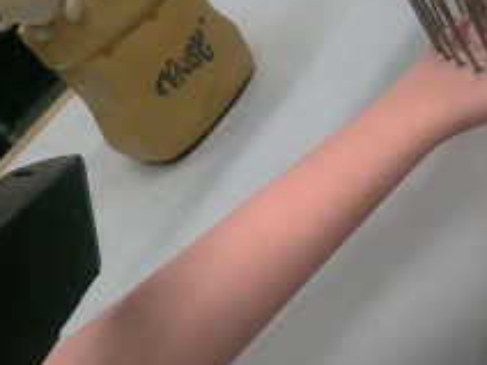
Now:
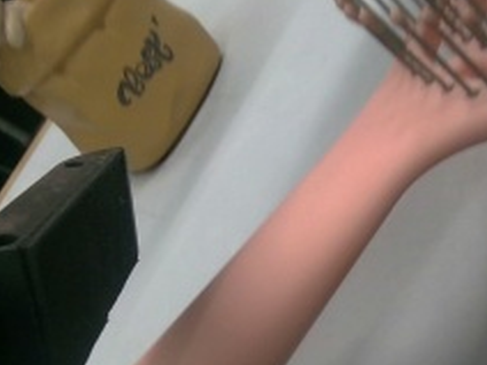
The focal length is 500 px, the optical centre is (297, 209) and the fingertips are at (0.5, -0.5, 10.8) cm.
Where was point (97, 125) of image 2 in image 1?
[131, 110]
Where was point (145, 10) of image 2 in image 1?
[195, 10]
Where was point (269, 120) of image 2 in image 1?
[302, 129]
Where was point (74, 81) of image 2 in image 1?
[118, 64]
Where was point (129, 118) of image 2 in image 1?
[163, 108]
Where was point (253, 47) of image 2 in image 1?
[288, 62]
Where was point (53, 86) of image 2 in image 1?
[97, 65]
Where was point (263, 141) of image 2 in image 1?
[294, 146]
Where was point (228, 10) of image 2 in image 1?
[264, 26]
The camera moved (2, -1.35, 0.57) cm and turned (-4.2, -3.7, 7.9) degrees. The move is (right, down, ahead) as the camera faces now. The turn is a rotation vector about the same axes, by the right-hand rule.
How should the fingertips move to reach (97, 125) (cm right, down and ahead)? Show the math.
Same point in image 1: (131, 110)
Lens distortion: small
With the camera's turn undone = (131, 110) rotated by (4.2, 3.7, -7.9) degrees = (149, 95)
Disparity in x = 149 - 97 = 52 px
Pixels from centre = 149 - 297 = -148 px
Depth = (focal length * move right - pixels from centre * move ahead) / disparity = (500 * 2 - (-148) * 0.57) / 52 = (1000 - (-84.36)) / 52 = 1084.36 / 52 = 20.9 cm
Right of the camera = (x - centre x) * depth / focal length = (97 - 297) * 20.9 / 500 = -8.4 cm
Down from the camera = (y - centre y) * depth / focal length = (125 - 209) * 20.9 / 500 = -3.5 cm
Offset = (right, down, depth) - fingertips = (-8.4, -3.5, 20.9) - (0.5, -0.5, 10.8) = (-8.9, -3.0, 10.1) cm
Would closing now pinch that exact spot? no
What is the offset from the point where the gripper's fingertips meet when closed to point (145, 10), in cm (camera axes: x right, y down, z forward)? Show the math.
Same point in image 1: (195, 10)
Lens distortion: small
With the camera's turn undone = (195, 10) rotated by (4.2, 3.7, -7.9) degrees = (196, -17)
Disparity in x = 196 - 145 = 51 px
Pixels from centre = 196 - 297 = -101 px
Depth = (focal length * move right - pixels from centre * move ahead) / disparity = (500 * 2 - (-101) * 0.57) / 51 = (1000 - (-57.57)) / 51 = 1057.57 / 51 = 20.7 cm
Right of the camera = (x - centre x) * depth / focal length = (145 - 297) * 20.7 / 500 = -6.3 cm
Down from the camera = (y - centre y) * depth / focal length = (10 - 209) * 20.7 / 500 = -8.2 cm
Offset = (right, down, depth) - fingertips = (-6.3, -8.2, 20.7) - (0.5, -0.5, 10.8) = (-6.8, -7.7, 9.9) cm
Would closing now pinch that exact spot? no
